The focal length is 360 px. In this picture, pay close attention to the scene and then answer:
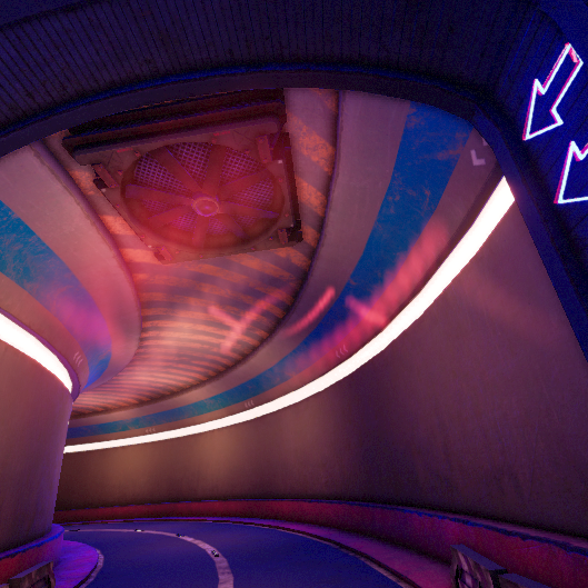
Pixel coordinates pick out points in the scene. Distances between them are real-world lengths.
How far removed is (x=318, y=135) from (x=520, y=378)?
26.9 feet

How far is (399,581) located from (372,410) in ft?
25.7

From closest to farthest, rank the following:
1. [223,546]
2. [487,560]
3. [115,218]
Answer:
[487,560] → [115,218] → [223,546]

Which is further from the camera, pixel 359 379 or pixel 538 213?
pixel 359 379

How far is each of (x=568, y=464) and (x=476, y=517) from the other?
424 centimetres

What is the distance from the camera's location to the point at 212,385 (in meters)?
31.6

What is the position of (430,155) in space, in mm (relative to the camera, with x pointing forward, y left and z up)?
(9255, -3417, 3455)

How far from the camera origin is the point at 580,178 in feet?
17.2

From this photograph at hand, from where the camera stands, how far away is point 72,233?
11.7 meters

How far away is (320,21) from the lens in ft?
24.5

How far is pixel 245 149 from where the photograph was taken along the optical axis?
969 cm

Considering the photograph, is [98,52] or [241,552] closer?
[98,52]

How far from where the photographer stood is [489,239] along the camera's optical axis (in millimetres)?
8684

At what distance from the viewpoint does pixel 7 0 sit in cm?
665

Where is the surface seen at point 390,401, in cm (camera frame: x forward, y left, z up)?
(1531, -419, -472)

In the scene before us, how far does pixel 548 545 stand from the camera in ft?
21.3

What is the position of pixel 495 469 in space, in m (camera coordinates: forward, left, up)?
(8.95, -5.13, -4.50)

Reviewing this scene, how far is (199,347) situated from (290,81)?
20874 mm

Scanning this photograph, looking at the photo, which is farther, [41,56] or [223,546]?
[223,546]

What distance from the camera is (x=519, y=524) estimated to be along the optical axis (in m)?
8.10

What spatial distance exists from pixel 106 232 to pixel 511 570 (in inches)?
594

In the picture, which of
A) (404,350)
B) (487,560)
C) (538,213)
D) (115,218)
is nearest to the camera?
(538,213)

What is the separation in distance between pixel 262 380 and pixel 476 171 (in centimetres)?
2319
